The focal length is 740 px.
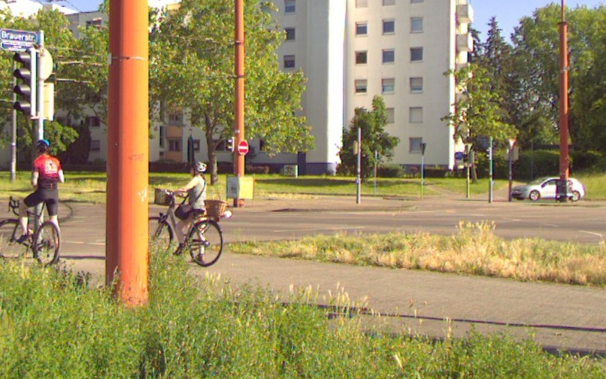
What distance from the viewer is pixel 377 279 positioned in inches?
398

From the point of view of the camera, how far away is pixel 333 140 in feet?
209

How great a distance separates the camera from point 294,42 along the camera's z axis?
76.8 metres

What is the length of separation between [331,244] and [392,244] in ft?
4.00

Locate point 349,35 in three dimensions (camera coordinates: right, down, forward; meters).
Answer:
(4.46, -14.72, 75.03)

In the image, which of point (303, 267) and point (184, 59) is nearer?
point (303, 267)

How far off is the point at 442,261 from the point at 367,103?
63.6 m

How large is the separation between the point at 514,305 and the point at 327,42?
64662mm

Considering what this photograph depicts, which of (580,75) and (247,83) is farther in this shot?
(580,75)

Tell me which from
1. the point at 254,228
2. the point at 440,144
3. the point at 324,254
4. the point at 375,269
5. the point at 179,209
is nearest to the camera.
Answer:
the point at 375,269

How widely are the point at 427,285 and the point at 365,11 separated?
221ft

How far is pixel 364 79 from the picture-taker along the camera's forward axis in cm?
7480

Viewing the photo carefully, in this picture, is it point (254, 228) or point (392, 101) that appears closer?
point (254, 228)

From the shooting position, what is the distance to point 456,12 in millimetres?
75390

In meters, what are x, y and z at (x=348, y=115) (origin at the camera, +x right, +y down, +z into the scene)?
(4.23, -7.14, 75.38)

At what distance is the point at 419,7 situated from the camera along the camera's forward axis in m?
73.0

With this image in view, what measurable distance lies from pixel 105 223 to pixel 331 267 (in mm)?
4715

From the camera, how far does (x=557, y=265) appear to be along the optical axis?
37.4 feet

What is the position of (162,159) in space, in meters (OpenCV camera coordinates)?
(-14.77, -3.01, 76.22)

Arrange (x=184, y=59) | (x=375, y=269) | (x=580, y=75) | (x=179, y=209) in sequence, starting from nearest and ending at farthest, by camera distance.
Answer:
(x=375, y=269) → (x=179, y=209) → (x=184, y=59) → (x=580, y=75)

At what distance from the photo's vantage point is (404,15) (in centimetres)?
7347

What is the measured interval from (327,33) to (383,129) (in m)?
14.7

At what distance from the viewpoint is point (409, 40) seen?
73.4m
